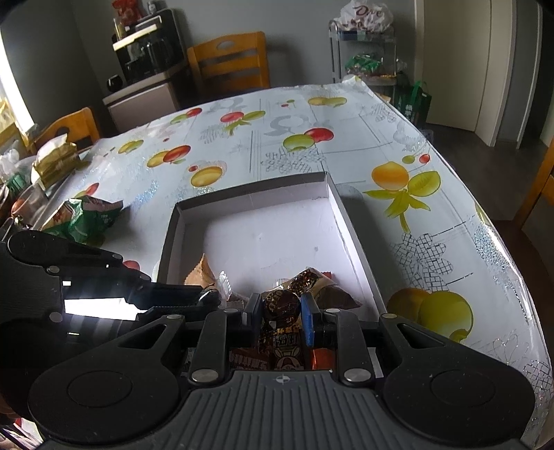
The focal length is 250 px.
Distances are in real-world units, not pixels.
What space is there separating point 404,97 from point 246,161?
4.385 ft

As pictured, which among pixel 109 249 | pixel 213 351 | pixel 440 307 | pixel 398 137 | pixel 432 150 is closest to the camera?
pixel 213 351

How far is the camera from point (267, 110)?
0.54 m

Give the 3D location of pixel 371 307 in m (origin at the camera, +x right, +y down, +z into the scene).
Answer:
(0.075, 0.059, 0.204)

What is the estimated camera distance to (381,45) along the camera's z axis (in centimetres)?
104.1

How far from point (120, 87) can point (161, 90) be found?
12.27 inches

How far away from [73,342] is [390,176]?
1.227ft

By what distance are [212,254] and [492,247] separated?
31.1 cm

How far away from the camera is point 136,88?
0.98m

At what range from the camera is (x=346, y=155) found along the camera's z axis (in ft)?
1.24

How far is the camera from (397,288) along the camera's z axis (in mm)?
230

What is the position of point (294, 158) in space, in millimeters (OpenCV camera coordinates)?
(19, -125, 393)

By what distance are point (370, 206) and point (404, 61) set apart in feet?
4.96

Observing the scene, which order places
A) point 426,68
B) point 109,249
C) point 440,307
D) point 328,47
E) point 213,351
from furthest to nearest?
point 426,68 > point 328,47 > point 109,249 > point 440,307 > point 213,351

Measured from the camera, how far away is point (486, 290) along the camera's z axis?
192mm

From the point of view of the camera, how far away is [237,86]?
4.124 ft

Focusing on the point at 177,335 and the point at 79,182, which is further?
the point at 79,182

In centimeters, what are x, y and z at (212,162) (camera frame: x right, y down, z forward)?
(-12.2, -13.0, 42.5)

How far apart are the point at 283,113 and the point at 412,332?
0.54m

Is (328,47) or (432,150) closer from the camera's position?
(432,150)

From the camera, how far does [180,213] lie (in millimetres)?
310

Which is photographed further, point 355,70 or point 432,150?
point 355,70

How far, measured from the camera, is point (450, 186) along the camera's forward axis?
27.0 cm
